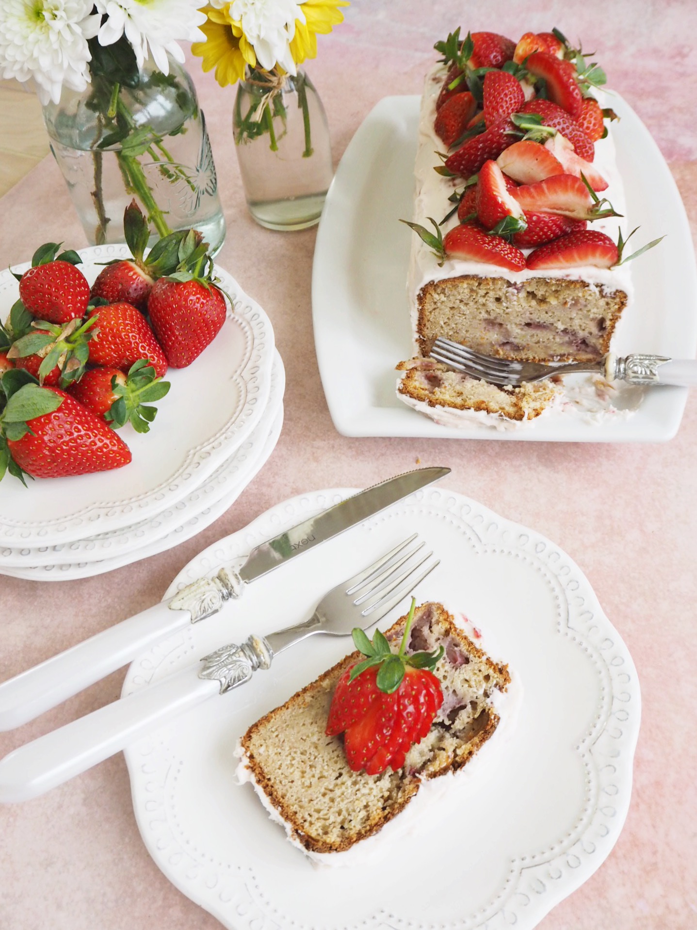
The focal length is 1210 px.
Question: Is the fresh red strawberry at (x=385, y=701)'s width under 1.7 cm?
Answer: nope

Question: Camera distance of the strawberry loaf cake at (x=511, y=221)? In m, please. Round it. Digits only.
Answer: 0.60

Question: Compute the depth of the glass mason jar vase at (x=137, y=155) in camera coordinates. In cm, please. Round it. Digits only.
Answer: 61

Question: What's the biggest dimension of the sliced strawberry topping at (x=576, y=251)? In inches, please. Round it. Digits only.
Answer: 2

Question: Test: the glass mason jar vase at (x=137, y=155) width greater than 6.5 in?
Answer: nope

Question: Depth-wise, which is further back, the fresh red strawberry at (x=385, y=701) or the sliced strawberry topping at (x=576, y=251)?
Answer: sliced strawberry topping

